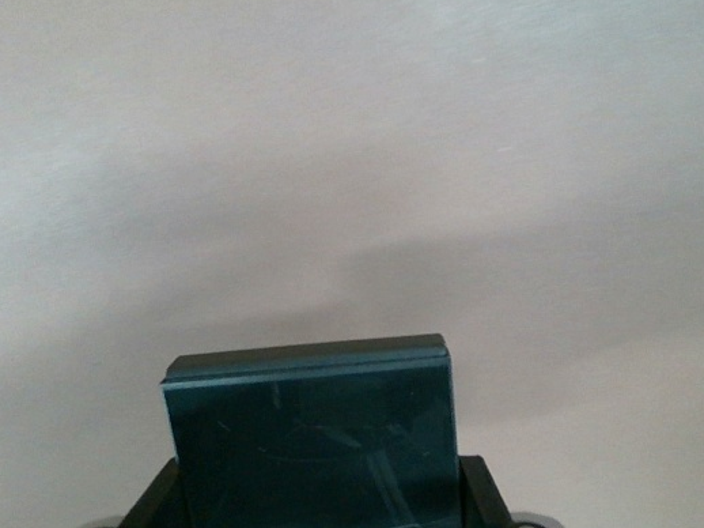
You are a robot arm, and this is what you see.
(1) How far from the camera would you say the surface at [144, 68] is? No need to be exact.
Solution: About 19 cm.
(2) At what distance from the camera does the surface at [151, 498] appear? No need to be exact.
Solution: About 13 cm.
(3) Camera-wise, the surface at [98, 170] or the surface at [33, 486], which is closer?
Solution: The surface at [98, 170].
